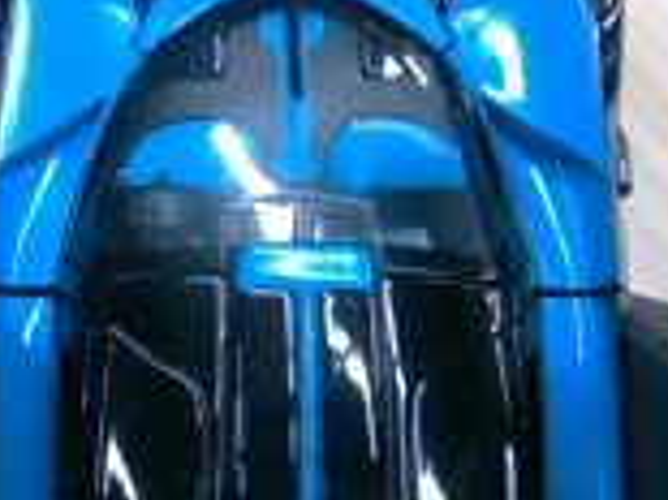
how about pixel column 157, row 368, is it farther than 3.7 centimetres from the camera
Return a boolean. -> true
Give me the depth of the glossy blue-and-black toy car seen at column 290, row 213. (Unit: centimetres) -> ~7.9 centimetres
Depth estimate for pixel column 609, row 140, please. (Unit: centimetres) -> ~8.6 centimetres
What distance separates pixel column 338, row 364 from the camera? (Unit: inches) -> ~2.9 inches
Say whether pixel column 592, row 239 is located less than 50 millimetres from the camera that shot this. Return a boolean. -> false
